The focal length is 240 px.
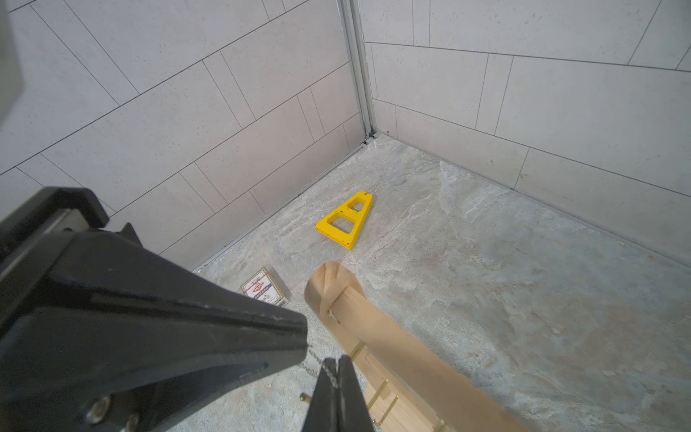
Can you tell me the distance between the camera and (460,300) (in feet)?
1.200

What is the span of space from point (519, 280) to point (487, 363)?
127 mm

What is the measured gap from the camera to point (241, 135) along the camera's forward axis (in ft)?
1.801

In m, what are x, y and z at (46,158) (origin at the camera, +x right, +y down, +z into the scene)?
(-0.480, -0.110, 0.404)

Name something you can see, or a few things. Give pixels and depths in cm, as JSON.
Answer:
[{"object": "small card box", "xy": [265, 290], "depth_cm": 45.6}]

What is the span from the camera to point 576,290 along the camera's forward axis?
1.081 feet

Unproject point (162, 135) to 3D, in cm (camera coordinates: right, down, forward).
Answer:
(-33.6, -16.9, 47.3)

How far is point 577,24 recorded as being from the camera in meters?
0.284

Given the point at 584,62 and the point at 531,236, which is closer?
the point at 584,62

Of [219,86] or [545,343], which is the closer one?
[545,343]

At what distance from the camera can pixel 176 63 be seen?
0.435m

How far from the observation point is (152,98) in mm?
440

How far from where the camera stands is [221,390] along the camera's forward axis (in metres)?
0.111

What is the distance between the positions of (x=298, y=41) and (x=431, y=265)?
1.669 ft

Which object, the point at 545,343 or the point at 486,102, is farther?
the point at 486,102

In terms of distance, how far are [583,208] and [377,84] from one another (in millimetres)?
476

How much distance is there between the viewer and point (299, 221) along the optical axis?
22.09 inches

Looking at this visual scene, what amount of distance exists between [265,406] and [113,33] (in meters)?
0.585
